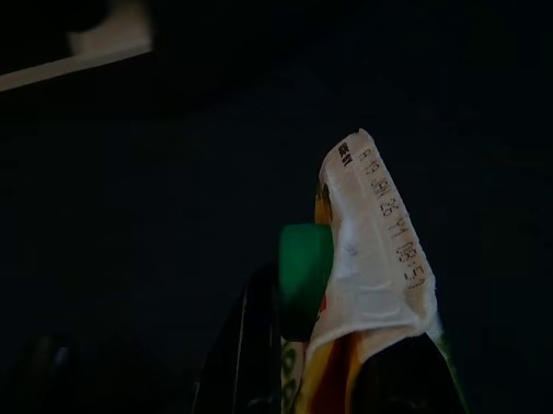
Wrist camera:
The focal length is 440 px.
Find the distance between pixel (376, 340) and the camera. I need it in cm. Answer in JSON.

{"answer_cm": 6.9}

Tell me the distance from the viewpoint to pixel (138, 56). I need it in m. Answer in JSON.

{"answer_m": 0.741}

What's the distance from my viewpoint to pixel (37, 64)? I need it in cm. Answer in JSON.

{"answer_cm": 73.6}

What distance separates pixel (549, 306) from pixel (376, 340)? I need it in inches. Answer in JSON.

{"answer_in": 28.1}

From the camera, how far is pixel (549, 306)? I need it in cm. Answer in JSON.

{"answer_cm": 65.9}

